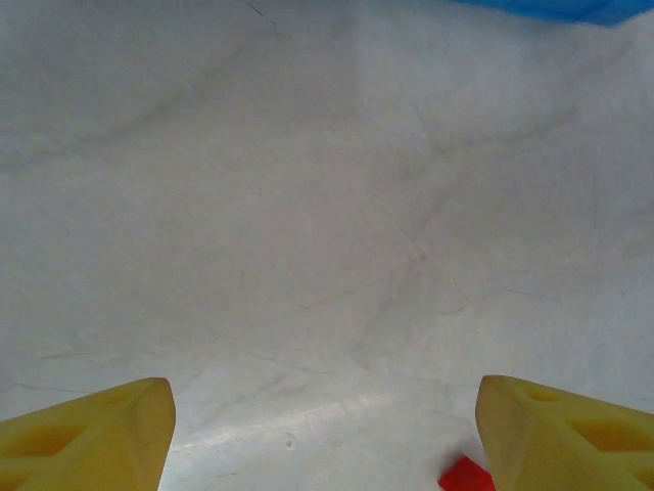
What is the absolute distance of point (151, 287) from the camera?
0.237 m

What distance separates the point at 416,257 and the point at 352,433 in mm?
134

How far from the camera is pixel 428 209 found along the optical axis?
29.9 cm

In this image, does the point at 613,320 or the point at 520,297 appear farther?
the point at 613,320

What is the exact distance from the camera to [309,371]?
27.1 centimetres

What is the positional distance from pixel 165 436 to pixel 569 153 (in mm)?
379

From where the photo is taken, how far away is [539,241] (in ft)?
1.105

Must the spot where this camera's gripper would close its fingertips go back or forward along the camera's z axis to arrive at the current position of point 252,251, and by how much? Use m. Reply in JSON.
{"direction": "forward", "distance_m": 0.163}

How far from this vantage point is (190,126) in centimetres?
24.1

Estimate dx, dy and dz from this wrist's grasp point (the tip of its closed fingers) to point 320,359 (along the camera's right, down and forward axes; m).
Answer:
(-0.001, 0.042, 0.181)

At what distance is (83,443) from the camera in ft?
0.206

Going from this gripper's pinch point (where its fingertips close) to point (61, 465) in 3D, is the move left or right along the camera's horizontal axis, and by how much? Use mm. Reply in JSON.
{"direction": "left", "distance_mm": 38}

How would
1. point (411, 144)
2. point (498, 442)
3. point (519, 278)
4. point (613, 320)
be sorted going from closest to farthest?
point (498, 442), point (411, 144), point (519, 278), point (613, 320)

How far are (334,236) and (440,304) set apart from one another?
0.101 m

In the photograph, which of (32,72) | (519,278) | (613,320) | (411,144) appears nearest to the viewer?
(32,72)

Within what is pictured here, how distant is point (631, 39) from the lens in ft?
1.205

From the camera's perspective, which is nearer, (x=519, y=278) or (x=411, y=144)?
(x=411, y=144)

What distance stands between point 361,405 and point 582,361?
0.725 feet

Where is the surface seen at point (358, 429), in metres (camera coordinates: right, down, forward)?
(0.026, 0.130, 0.285)

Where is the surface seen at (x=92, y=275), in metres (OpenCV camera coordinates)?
(-0.130, 0.016, 0.226)

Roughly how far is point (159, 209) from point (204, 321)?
73 mm

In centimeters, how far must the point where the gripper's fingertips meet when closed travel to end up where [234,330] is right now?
17.1

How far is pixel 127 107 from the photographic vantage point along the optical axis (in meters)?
0.229

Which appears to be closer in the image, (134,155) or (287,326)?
(134,155)

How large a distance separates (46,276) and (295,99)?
7.12 inches

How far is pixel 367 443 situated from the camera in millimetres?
288

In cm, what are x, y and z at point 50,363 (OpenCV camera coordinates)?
(-15.0, 6.5, 22.0)
